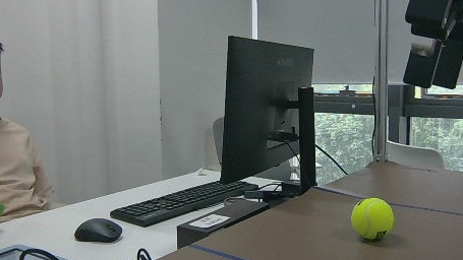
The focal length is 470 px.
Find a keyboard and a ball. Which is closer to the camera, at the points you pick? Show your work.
Keyboard: pixel (153, 211), depth ≈ 120.1 cm
Ball: pixel (372, 214), depth ≈ 75.5 cm
Comparison: 75.5 < 120.1
Answer: ball
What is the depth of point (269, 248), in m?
0.736
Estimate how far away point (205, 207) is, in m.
1.302
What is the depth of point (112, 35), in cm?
234.0
